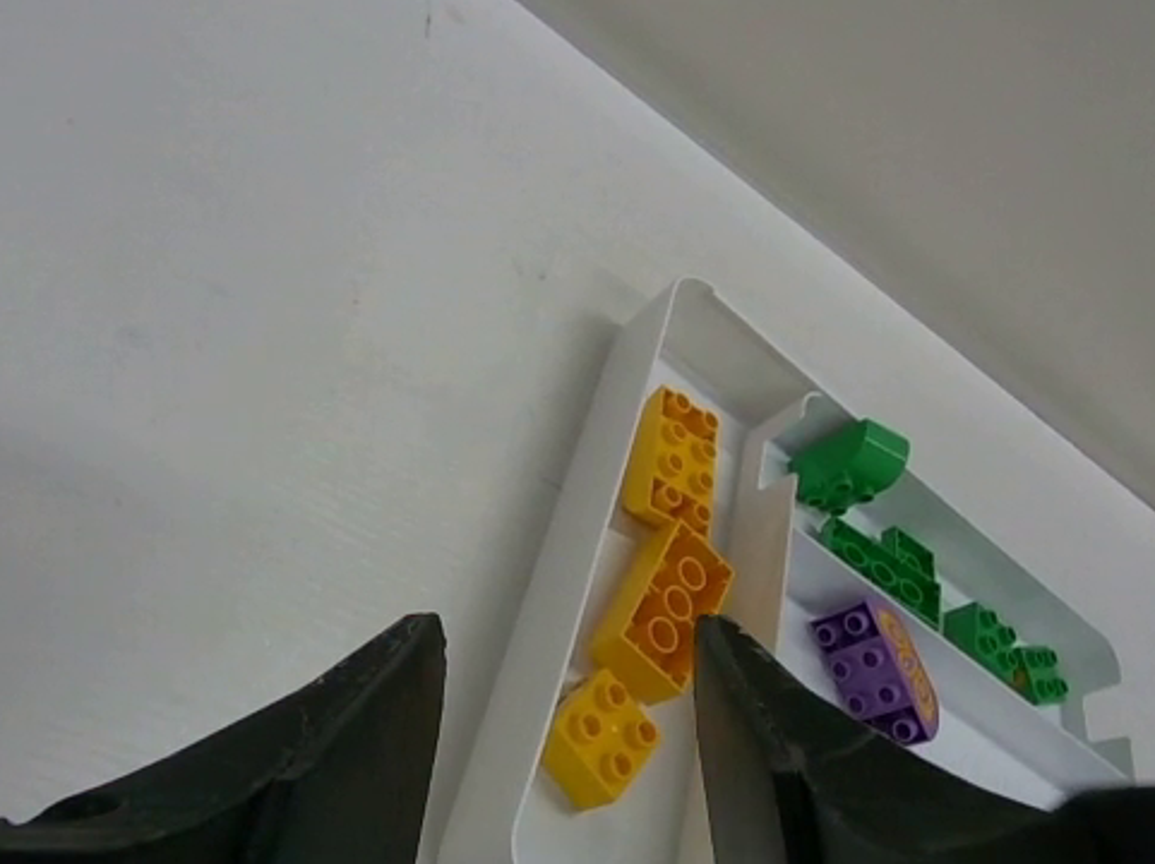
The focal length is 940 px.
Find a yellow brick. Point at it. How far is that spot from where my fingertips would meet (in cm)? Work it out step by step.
Where the fingertips would meet: at (580, 634), depth ≈ 14.9 cm
Yellow brick: at (603, 735), depth ≈ 29.9 cm
Ahead = object depth − fingertip depth = 29.9 − 14.9 = 15.0 cm
Right of the fingertips ≈ 0.2 cm
Down from the fingertips ≈ 4.9 cm
Total distance = √(ahead² + right² + down²) = √(15.0² + 0.2² + 4.9²) = 15.8 cm
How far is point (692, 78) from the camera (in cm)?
52.4
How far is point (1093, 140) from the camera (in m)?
0.53
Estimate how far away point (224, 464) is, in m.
0.28
